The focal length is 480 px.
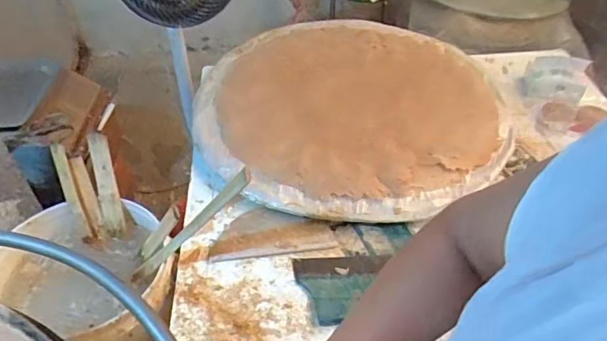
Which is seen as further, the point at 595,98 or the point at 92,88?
the point at 92,88

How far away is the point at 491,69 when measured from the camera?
122.6 centimetres

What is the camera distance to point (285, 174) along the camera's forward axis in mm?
894

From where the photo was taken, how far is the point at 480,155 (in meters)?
0.949

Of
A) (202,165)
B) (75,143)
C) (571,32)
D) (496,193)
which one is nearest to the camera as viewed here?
(496,193)

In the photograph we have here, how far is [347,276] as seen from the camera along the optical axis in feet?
2.545

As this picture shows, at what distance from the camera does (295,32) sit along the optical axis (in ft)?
4.075

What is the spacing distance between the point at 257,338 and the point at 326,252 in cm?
18.8

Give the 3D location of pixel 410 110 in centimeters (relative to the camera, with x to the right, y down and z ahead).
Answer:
(23.0, -12.9, 104.1)

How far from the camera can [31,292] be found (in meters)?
0.808

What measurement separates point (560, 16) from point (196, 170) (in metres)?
1.625

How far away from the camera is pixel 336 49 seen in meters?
1.204

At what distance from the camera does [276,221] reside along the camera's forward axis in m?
0.851

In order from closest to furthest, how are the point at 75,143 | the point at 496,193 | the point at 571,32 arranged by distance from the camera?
the point at 496,193
the point at 75,143
the point at 571,32

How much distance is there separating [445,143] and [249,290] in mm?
473

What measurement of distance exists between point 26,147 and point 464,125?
100.2 cm

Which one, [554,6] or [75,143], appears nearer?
[75,143]

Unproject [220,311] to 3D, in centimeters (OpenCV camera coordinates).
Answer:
(-12.7, 21.7, 74.1)

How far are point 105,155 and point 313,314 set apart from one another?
1.503 feet

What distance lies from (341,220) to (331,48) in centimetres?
53.2

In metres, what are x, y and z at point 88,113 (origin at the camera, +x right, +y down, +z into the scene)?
(-0.621, -0.164, 1.397)

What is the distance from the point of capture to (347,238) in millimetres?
835

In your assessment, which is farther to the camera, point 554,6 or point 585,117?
point 554,6
